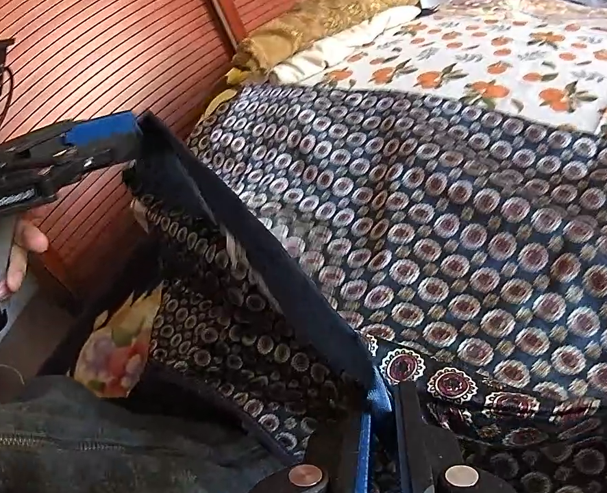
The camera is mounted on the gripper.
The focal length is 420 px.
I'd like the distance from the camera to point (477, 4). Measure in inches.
around 48.7 in
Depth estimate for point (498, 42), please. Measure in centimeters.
around 42.8 cm
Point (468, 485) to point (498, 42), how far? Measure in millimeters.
around 505 mm
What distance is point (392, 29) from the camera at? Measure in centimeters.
around 56.8 cm
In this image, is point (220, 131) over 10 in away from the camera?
yes
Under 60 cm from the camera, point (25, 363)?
no
